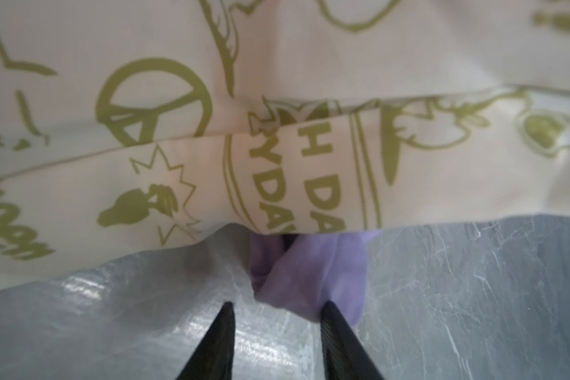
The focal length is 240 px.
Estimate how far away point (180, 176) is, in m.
0.07
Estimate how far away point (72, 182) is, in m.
0.07
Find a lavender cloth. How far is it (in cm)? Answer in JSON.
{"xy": [308, 275], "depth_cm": 8.5}
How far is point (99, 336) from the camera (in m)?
0.10
